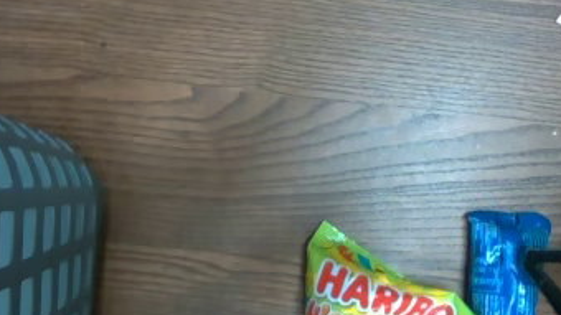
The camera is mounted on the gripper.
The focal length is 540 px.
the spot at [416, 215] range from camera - 399 mm
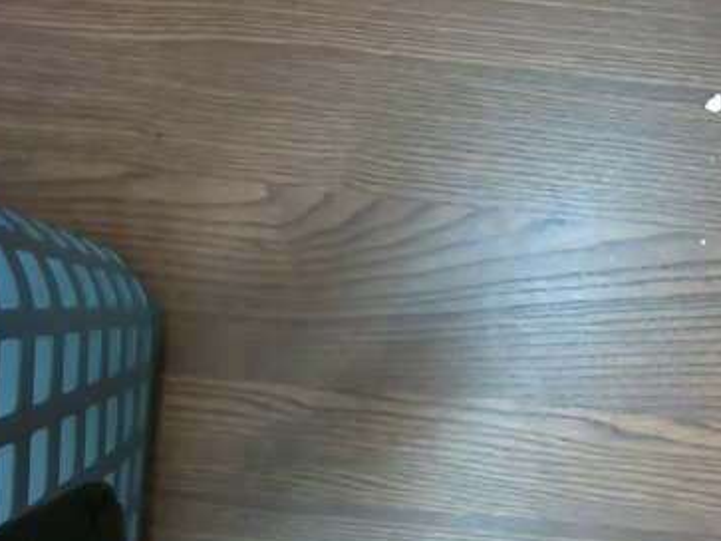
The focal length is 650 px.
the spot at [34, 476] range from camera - 251 mm
